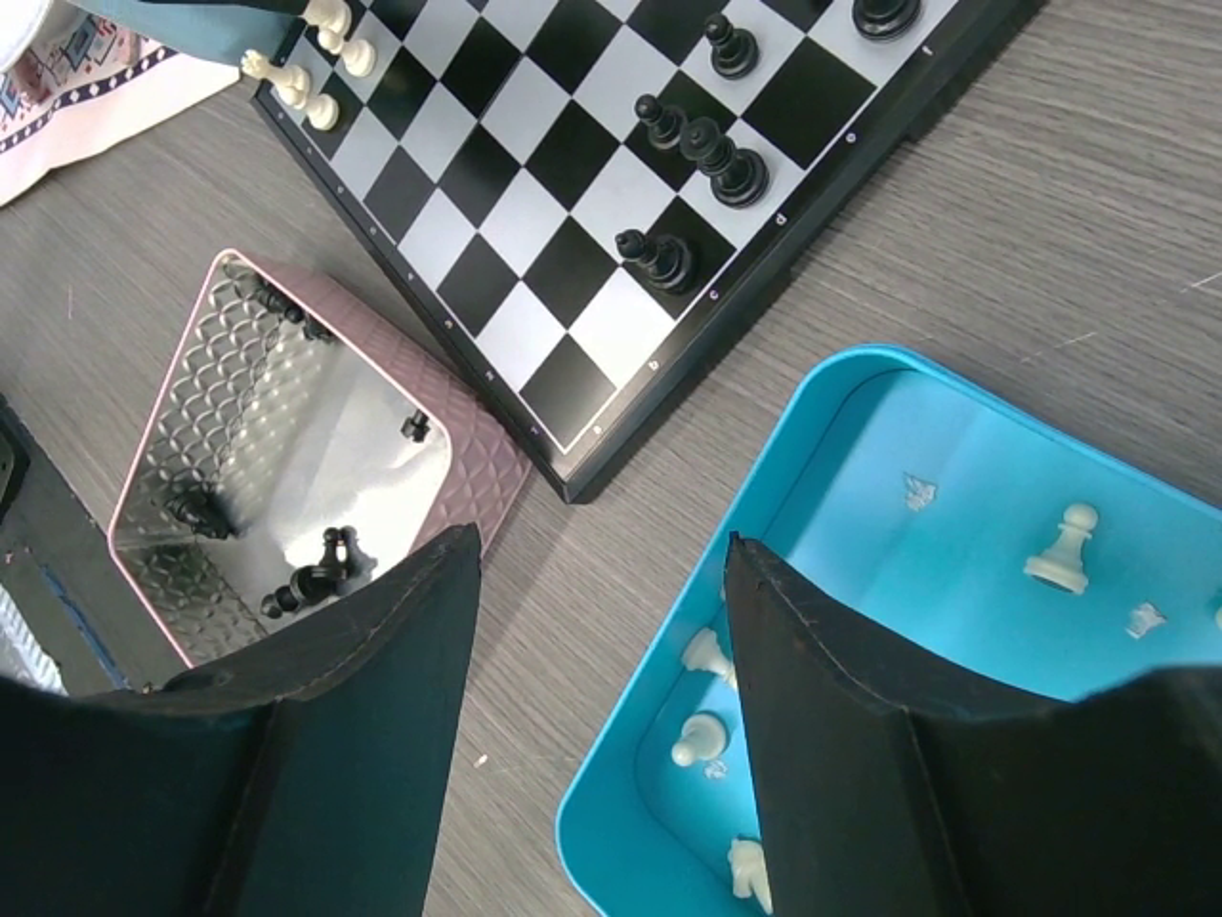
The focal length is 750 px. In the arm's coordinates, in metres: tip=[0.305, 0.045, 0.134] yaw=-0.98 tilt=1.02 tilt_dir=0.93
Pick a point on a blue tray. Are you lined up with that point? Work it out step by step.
Blue tray: at (902, 486)
Where the gripper would land if lowered vertically: (774, 531)
Gap right in the picture ≈ 0.042 m
Gap up in the picture ≈ 0.015 m
Picture right, in the arm's axes = (cos(yaw), sin(yaw)) = (cos(-0.98), sin(-0.98)) = (0.557, -0.830)
Picture up, in the arm's axes = (-sin(yaw), cos(yaw)) = (0.830, 0.557)
Move = gap right × picture right + gap up × picture up = 0.042 × (0.557, -0.830) + 0.015 × (0.830, 0.557) = (0.036, -0.027) m
New position = tip + move = (0.305, 0.045) + (0.036, -0.027) = (0.341, 0.018) m
Length of the move = √(0.036² + (-0.027)²) = 0.045 m
Lined up (within 0.02 m)? 0.045 ≥ 0.02, so no
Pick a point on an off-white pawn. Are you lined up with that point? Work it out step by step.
Off-white pawn: at (701, 658)
Where the gripper would land if lowered vertically: (774, 531)
Gap right in the picture ≈ -0.022 m
Gap up in the picture ≈ -0.043 m
Picture right, in the arm's axes = (cos(yaw), sin(yaw)) = (cos(-0.98), sin(-0.98)) = (0.557, -0.830)
Picture up, in the arm's axes = (-sin(yaw), cos(yaw)) = (0.830, 0.557)
Move = gap right × picture right + gap up × picture up = -0.022 × (0.557, -0.830) + (-0.043) × (0.830, 0.557) = (-0.048, -0.006) m
New position = tip + move = (0.305, 0.045) + (-0.048, -0.006) = (0.257, 0.039) m
Length of the move = √((-0.048)² + (-0.006)²) = 0.048 m
Lined up (within 0.02 m)? 0.048 ≥ 0.02, so no
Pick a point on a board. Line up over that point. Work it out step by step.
Board: at (489, 161)
Where the gripper would land if lowered vertically: (774, 531)
Gap right in the picture ≈ -0.112 m
Gap up in the picture ≈ 0.146 m
Picture right, in the arm's axes = (cos(yaw), sin(yaw)) = (cos(-0.98), sin(-0.98)) = (0.557, -0.830)
Picture up, in the arm's axes = (-sin(yaw), cos(yaw)) = (0.830, 0.557)
Move = gap right × picture right + gap up × picture up = -0.112 × (0.557, -0.830) + 0.146 × (0.830, 0.557) = (0.059, 0.174) m
New position = tip + move = (0.305, 0.045) + (0.059, 0.174) = (0.364, 0.219) m
Length of the move = √(0.059² + 0.174²) = 0.184 m
Already lined up (within 0.02 m)? 0.184 ≥ 0.02, so no
